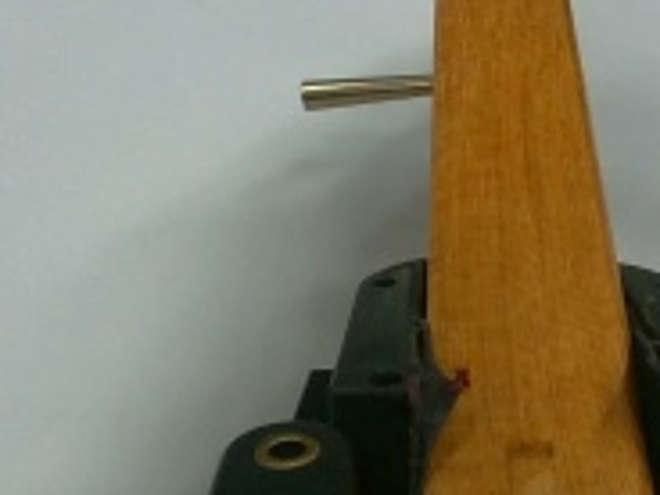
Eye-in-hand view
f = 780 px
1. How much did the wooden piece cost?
The photo can't show what the wooden piece cost.
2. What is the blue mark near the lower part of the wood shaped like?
The mark is red, not blue.
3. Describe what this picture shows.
A wooden bar with a thin metal rod sticking out of its left side sits between dark gripper parts, in front of a plain pale surface.
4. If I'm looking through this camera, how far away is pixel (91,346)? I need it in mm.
216
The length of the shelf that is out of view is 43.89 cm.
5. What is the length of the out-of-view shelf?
43.89 cm
